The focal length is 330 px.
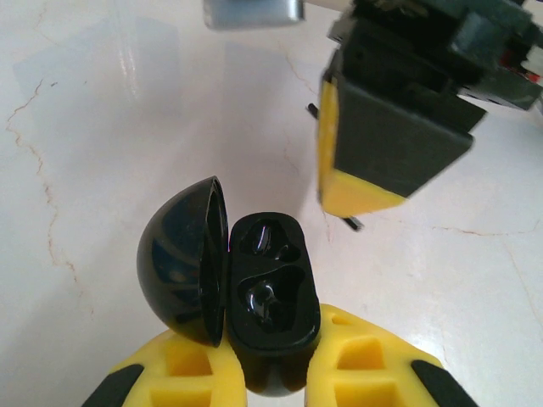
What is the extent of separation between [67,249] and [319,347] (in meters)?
0.167

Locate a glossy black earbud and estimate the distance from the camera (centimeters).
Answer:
(260, 298), 8.0 centimeters

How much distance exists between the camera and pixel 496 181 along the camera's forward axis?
290mm

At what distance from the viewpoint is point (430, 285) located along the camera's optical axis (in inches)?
8.06

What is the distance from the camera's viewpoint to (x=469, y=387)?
0.545ft

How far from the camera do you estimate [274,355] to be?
6.7cm

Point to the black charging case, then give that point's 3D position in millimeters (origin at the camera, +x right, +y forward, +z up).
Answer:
(271, 284), at (0, 83, -21)

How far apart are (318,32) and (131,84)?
0.934 feet

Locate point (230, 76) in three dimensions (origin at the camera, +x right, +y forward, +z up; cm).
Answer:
(-4.3, 34.3, 12.9)

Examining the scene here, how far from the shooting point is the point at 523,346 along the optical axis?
186mm

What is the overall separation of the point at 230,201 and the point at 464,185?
0.648ft

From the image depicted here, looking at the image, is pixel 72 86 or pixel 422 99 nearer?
pixel 422 99

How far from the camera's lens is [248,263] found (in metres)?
0.084

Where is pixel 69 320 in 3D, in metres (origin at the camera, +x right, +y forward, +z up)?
(-0.097, 0.158, -0.057)

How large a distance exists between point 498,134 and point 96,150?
15.07 inches

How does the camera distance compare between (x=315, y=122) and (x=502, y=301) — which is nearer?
(x=502, y=301)

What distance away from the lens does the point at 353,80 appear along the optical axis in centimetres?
12.2

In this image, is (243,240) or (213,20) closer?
(243,240)

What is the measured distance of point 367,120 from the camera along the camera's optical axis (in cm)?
12.5
